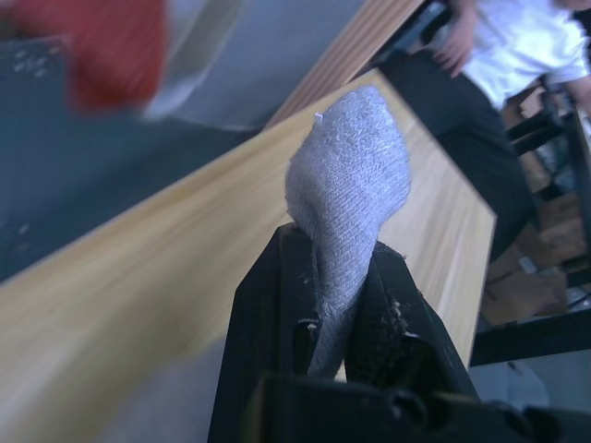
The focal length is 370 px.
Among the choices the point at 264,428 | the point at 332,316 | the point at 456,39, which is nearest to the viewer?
the point at 264,428

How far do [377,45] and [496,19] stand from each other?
0.594m

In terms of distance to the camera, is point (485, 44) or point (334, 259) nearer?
point (334, 259)

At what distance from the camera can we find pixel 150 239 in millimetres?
159

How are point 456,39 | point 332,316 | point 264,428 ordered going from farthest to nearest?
point 456,39 → point 332,316 → point 264,428

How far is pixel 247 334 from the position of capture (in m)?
0.061

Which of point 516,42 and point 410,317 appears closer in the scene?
point 410,317

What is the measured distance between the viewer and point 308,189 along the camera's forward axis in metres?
0.075

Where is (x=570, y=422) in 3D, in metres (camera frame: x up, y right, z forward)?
(-0.031, 0.043, 0.056)

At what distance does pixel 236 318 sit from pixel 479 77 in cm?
106.7

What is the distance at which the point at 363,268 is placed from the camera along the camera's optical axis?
0.072 meters

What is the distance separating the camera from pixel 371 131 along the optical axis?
0.250 feet

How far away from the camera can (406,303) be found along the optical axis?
66 millimetres

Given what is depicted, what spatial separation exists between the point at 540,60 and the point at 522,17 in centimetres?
11.8

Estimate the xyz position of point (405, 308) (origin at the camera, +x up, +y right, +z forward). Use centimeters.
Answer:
(-1.6, 2.0, 6.5)

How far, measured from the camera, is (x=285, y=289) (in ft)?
0.211

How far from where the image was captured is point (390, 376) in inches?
2.48

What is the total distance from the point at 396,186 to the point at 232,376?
5.0cm

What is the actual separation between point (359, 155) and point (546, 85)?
1180 mm

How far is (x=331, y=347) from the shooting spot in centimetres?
7.2

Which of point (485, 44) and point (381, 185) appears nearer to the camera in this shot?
point (381, 185)

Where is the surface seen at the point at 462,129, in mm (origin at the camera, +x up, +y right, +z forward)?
(232, 428, 916)
